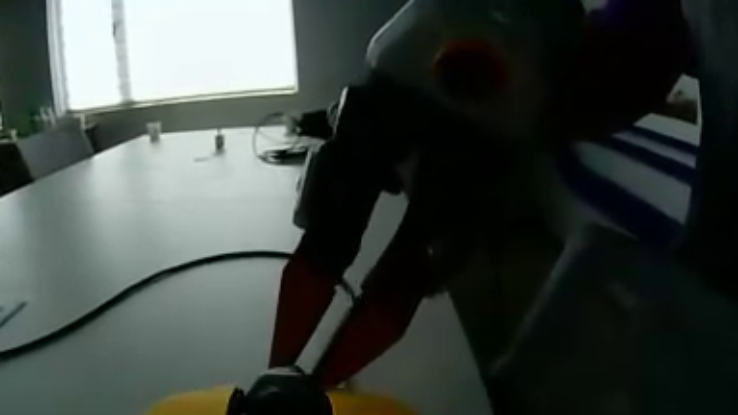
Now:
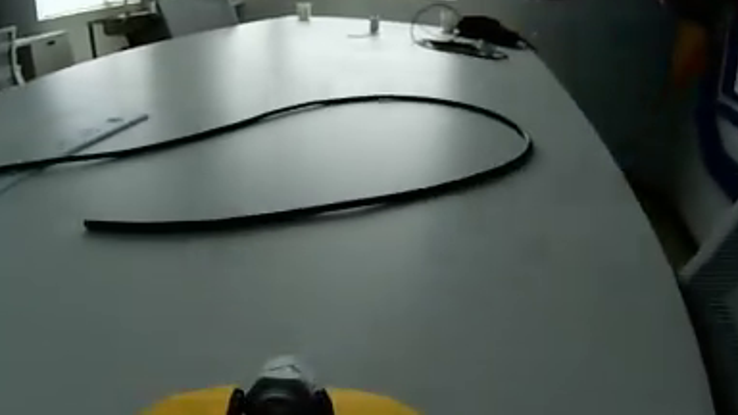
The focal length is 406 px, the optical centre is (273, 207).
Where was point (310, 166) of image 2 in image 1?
[165, 346]
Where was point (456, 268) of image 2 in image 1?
out of view
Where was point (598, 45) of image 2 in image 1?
hidden
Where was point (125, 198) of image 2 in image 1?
[30, 398]
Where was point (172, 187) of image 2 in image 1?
[62, 383]
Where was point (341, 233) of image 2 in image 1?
hidden
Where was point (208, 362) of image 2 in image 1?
out of view
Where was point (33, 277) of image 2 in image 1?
out of view
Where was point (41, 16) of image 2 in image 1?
out of view
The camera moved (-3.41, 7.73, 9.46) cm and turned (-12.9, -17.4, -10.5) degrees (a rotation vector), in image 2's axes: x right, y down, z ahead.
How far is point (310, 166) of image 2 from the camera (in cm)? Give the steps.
In image 1: (165, 346)
Lens distortion: too large to triangulate
Depth by eye ~ 35.7 cm
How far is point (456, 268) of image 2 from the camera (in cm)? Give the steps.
In image 1: out of view, so can't triangulate
Depth by eye ~ 22.7 cm
